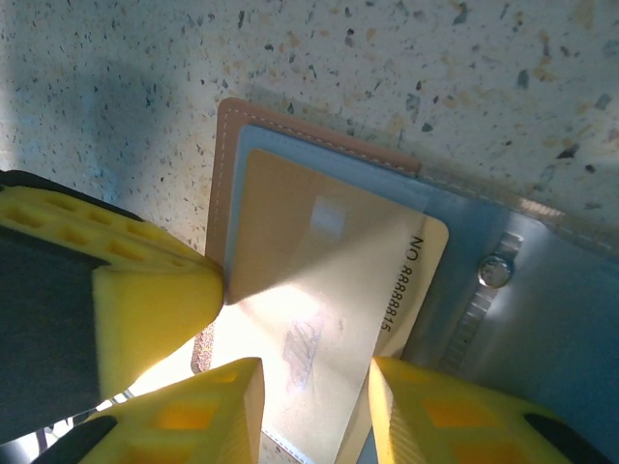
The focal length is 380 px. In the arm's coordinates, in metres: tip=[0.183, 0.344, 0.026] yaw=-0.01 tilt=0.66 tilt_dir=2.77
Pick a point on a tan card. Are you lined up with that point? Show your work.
Tan card: at (319, 261)
Where the gripper would land if lowered straight down: (340, 356)
Error right in the picture ≈ -0.006 m
Error up in the picture ≈ 0.026 m
Picture right, in the arm's axes = (cos(yaw), sin(yaw)) = (cos(-0.01), sin(-0.01)) = (1.000, -0.010)
Picture up, in the arm's axes = (-sin(yaw), cos(yaw)) = (0.010, 1.000)
Move = error right * picture right + error up * picture up = -0.006 * (1.000, -0.010) + 0.026 * (0.010, 1.000) = (-0.006, 0.026) m
New position = tip + move = (0.183, 0.344) + (-0.006, 0.026) = (0.177, 0.370) m
Length of the move = sqrt((-0.006)^2 + 0.026^2) = 0.027 m
Lined up (within 0.02 m)? 0.027 >= 0.02, so no
